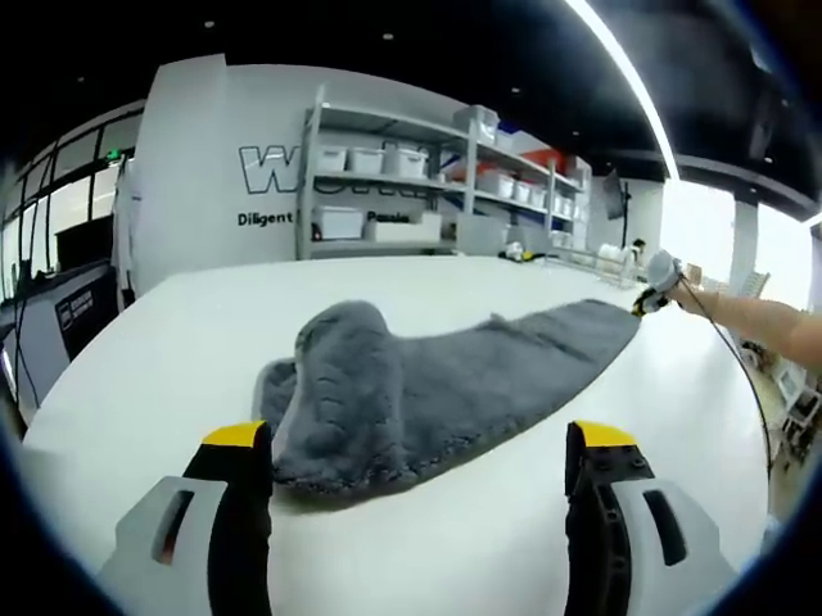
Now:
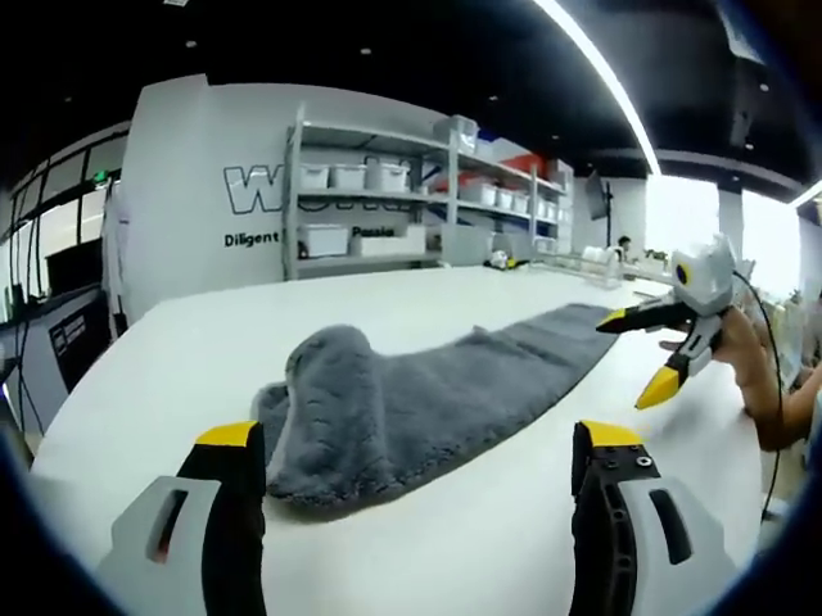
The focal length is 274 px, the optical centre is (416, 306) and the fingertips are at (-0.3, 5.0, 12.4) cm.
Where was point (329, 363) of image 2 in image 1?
[342, 339]
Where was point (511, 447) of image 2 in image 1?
[531, 439]
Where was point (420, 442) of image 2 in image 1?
[438, 428]
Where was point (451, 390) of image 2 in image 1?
[470, 377]
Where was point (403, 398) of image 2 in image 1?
[421, 381]
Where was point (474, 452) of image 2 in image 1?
[493, 442]
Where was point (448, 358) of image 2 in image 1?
[467, 344]
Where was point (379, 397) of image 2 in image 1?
[396, 377]
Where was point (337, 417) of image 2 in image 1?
[349, 397]
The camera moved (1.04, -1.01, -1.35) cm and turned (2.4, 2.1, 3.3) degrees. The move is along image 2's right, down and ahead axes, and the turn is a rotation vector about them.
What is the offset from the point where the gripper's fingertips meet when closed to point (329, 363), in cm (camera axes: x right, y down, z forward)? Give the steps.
Match in image 1: (342, 339)
Lens distortion: small
Corrected for the turn = (342, 339) rotated by (-2.4, -2.1, -3.3) degrees = (333, 356)
Disparity in y = 356 - 363 = -7 px, too small to triangulate
Depth ≈ 22.9 cm
Right of the camera ≈ -7.7 cm
Down from the camera ≈ 5.1 cm
From the fingertips = (right, down, depth) - fingertips = (-7.7, 5.1, 22.9) - (-0.3, 5.0, 12.4) = (-7.4, 0.1, 10.5) cm
Between the fingers? no
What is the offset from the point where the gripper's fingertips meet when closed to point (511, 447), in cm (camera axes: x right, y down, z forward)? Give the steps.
Match in image 1: (531, 439)
Lens distortion: too large to triangulate
Depth ≈ 19.2 cm
Right of the camera ≈ 7.8 cm
Down from the camera ≈ 11.5 cm
From the fingertips = (right, down, depth) - fingertips = (7.8, 11.5, 19.2) - (-0.3, 5.0, 12.4) = (8.1, 6.5, 6.8) cm
Between the fingers? no
